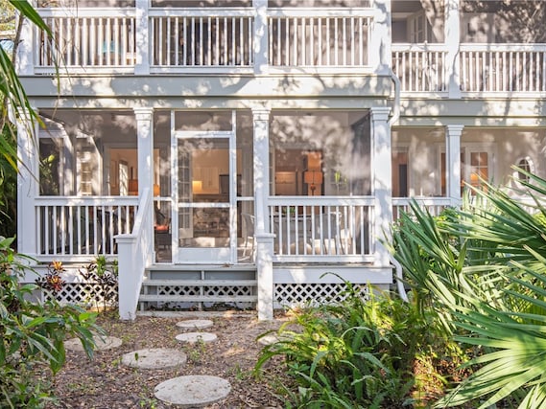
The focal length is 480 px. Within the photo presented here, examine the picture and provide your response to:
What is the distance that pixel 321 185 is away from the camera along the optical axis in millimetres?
10867

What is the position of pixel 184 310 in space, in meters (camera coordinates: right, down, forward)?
(-1.26, 1.52, 6.81)

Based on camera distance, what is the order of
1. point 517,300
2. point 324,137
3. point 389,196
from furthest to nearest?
1. point 324,137
2. point 389,196
3. point 517,300

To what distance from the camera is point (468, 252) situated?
3284 mm

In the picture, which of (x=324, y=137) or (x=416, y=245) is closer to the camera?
(x=416, y=245)

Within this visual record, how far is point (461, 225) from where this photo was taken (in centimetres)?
233

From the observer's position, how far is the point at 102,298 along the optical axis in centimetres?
712

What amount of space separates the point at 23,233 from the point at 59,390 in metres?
4.15

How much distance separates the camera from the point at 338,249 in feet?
23.5

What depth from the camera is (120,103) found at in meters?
7.38

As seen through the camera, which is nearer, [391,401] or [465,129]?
[391,401]

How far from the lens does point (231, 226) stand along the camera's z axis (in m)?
7.61

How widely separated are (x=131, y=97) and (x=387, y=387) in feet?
19.3

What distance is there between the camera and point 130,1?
895 cm

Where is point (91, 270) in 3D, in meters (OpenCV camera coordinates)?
(-2.60, 0.95, 6.86)

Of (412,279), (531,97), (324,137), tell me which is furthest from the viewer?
(324,137)

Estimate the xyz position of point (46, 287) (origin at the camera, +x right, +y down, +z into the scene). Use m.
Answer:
(-3.02, 1.11, 6.38)

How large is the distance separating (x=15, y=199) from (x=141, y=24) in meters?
3.82

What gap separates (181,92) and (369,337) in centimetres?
507

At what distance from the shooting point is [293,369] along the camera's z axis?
139 inches

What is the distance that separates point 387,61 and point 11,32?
308 inches

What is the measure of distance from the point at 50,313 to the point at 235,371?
77.0 inches

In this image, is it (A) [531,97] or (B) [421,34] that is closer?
(A) [531,97]
